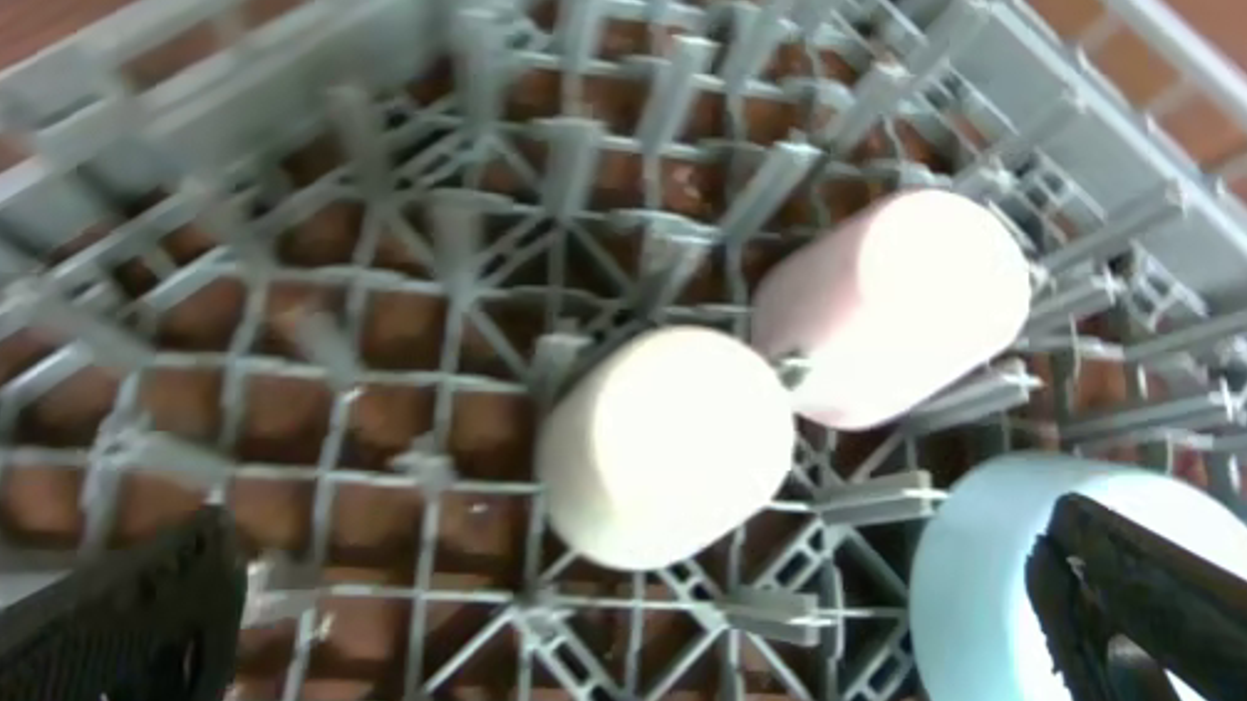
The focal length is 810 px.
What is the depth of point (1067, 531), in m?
0.090
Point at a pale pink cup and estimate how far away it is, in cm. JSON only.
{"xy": [893, 303], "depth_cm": 24.8}
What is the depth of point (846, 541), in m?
0.319
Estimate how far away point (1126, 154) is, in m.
0.356
